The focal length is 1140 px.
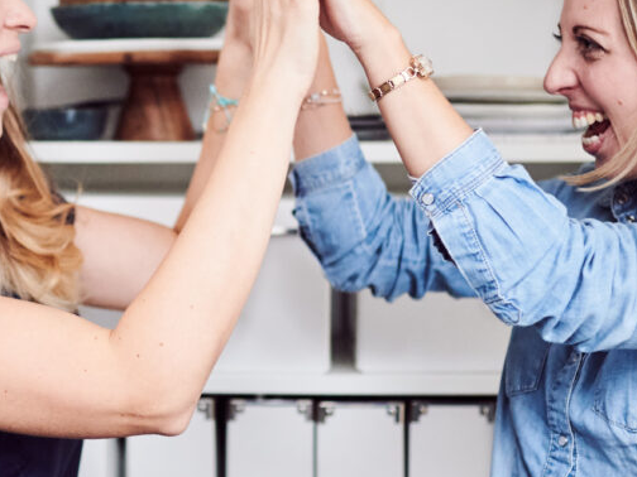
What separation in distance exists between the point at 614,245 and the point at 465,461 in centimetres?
82

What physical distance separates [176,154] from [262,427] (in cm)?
45

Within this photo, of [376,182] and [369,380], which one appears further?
[369,380]

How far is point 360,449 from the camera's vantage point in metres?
1.81

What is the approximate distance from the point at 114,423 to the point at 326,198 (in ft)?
1.58

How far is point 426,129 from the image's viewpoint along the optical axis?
1.07 metres

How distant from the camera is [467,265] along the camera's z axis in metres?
1.05

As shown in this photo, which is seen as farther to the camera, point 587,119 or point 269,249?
point 269,249

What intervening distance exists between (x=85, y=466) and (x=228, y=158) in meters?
0.90

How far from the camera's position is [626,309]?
1.07 m

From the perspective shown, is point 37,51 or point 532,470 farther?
point 37,51

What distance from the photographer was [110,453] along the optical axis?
5.88 feet

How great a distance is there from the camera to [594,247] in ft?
3.52

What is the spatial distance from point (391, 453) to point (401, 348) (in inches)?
6.5

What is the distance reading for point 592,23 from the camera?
4.11 ft

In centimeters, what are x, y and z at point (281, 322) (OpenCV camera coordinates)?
(-6, 13, 179)

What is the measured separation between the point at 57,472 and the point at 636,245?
25.5 inches

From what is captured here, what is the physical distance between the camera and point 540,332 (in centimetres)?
118

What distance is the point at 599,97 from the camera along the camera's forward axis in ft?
4.17

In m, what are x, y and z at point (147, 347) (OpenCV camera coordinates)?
(-0.15, 0.09, 0.96)

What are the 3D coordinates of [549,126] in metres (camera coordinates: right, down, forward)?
(0.35, -0.17, 1.77)
